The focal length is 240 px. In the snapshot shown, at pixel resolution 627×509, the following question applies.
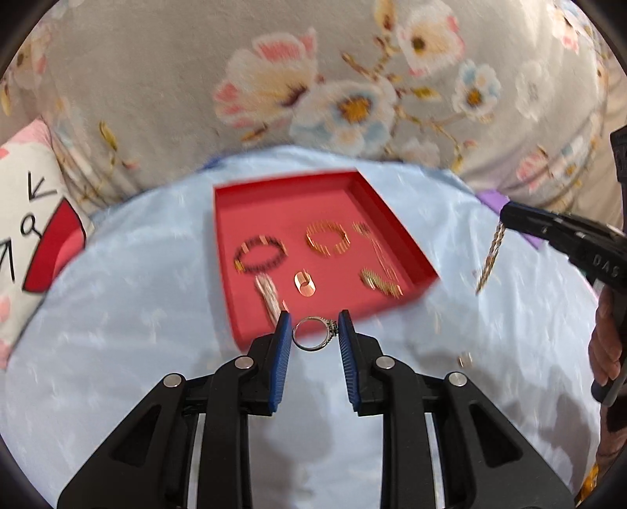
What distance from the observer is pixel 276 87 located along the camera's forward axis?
0.33 metres

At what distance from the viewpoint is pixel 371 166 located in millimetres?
473

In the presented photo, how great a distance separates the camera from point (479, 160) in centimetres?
50.4

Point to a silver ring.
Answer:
(314, 338)

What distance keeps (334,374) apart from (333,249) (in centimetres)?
17.2

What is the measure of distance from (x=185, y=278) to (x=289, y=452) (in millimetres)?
245

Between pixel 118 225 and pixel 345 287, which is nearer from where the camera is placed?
pixel 345 287

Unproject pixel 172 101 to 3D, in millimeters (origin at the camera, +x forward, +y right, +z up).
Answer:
(293, -237, 256)

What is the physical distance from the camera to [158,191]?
1.295 ft

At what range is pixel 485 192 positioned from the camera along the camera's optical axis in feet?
1.90

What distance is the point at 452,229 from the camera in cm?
41.5

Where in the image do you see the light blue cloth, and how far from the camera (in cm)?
(465,358), 22.9 cm

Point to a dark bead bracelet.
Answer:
(259, 255)

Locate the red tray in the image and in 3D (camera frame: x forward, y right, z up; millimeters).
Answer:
(388, 215), at (339, 110, 56)

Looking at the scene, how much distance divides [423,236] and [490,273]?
14.8 centimetres

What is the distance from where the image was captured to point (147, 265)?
0.29m

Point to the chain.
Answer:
[488, 262]

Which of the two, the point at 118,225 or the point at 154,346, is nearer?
the point at 154,346

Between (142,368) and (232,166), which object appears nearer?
(142,368)

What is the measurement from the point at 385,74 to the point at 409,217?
279 millimetres

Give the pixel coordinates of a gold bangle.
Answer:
(327,243)

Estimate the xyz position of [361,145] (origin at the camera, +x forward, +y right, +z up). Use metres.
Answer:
(0.477, 0.104, 0.234)

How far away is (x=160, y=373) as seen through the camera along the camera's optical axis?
0.19 metres
